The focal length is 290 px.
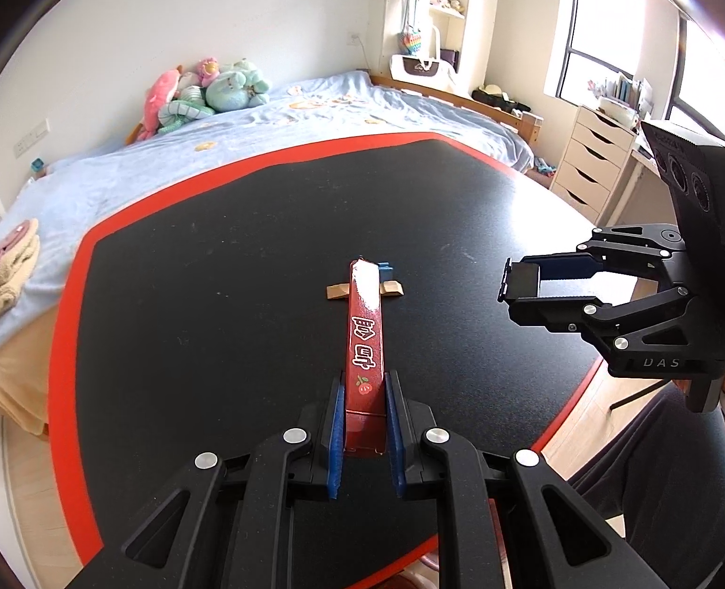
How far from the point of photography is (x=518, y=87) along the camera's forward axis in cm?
150.4

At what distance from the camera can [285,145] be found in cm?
62.1

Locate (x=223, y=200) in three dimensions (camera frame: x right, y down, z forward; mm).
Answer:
(-173, -119, 321)

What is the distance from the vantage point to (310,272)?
0.792 ft

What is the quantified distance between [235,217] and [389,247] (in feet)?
0.569

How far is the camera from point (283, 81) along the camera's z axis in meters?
1.190

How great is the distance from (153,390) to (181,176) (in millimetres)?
561

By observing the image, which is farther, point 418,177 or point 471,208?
point 418,177

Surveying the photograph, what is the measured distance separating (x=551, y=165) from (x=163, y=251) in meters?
2.309

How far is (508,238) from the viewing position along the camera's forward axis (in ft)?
0.972

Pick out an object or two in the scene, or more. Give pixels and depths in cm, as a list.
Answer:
- black worktop [220,283]: 22.8 cm
- long red box [365,339]: 13.2 cm
- bed [267,127]: 74.4 cm
- tan scrap [336,291]: 22.6 cm
- black block [524,282]: 15.9 cm

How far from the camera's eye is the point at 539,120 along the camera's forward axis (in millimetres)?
730

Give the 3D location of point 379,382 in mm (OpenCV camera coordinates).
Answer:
(7, 37, 118)

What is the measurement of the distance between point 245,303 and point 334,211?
146 millimetres

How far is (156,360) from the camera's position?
0.570 ft

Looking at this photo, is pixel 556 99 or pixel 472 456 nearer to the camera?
pixel 472 456

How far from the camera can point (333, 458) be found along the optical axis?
7.3 cm

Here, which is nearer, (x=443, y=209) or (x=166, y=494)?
(x=166, y=494)
